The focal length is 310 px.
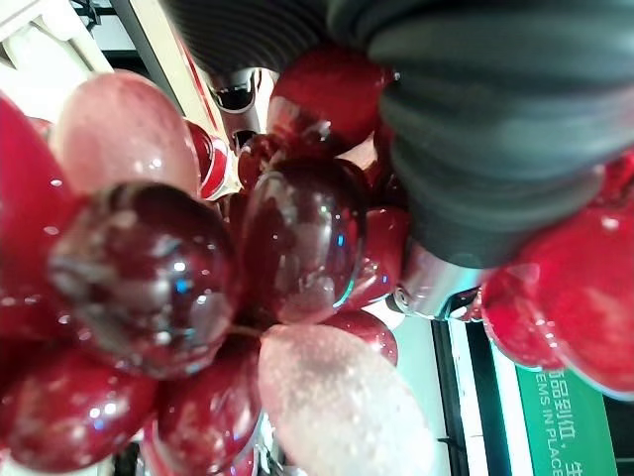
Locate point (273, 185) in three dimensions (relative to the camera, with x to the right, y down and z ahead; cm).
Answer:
(-1.0, -1.4, 6.4)

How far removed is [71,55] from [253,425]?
1.619 ft

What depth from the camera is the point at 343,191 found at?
6.4 centimetres

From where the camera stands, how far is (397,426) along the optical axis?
63 mm

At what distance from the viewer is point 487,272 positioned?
2.64 inches

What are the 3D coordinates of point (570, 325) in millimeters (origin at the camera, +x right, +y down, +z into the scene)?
(46, 14, 57)

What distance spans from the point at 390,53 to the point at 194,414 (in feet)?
0.25

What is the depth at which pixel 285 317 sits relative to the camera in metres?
0.07

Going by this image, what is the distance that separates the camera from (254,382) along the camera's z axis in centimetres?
6.9

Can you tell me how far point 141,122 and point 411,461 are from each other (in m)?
0.09

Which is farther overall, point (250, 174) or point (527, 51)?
point (250, 174)

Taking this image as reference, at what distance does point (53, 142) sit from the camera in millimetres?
61

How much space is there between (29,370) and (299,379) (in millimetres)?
49

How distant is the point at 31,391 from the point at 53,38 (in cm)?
46.4

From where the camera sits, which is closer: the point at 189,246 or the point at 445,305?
the point at 189,246

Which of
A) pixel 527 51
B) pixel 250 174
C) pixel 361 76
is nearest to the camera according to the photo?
pixel 527 51

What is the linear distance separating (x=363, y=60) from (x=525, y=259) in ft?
0.17

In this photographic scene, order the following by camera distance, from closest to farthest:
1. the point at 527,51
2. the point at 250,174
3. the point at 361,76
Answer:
the point at 527,51, the point at 361,76, the point at 250,174

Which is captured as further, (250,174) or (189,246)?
(250,174)

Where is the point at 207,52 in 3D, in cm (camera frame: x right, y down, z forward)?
(-2.7, -4.7, 7.4)

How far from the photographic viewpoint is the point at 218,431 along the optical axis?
64 mm

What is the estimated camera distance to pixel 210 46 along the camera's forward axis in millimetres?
72

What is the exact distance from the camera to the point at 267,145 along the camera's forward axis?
7.7 cm
